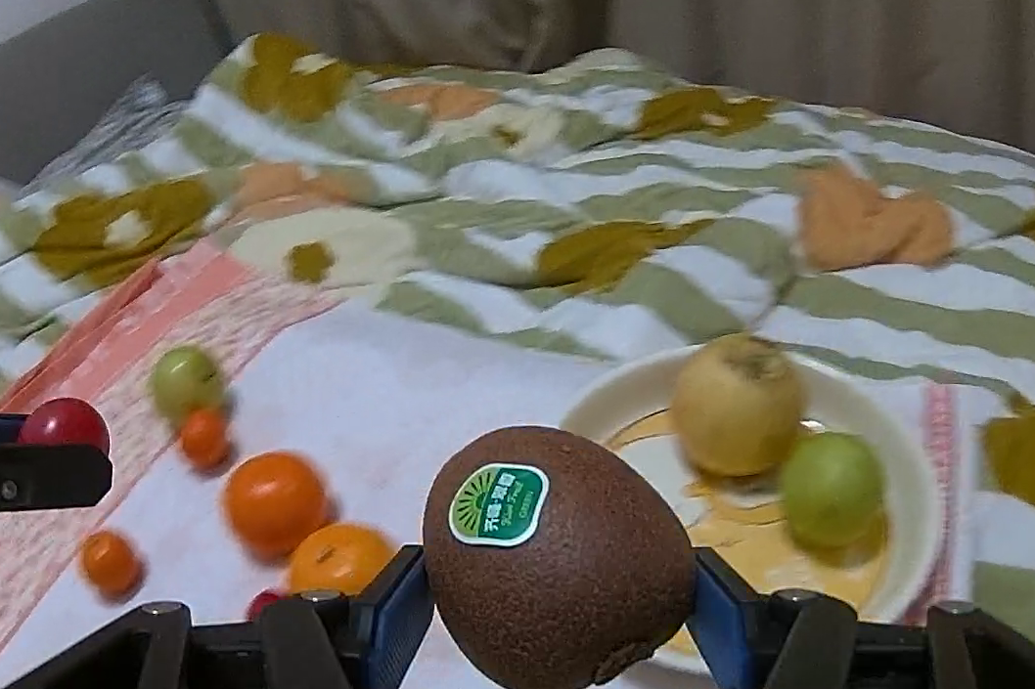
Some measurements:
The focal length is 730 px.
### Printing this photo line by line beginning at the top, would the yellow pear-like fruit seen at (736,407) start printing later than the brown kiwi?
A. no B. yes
A

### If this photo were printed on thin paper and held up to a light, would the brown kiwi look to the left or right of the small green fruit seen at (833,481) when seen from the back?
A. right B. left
A

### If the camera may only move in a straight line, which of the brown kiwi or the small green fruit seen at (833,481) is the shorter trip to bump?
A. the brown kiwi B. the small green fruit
A

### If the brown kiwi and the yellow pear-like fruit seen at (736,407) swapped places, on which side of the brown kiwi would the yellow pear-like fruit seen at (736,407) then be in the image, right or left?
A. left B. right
A

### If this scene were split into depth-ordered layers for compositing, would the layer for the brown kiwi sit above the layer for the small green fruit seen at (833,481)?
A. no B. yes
B

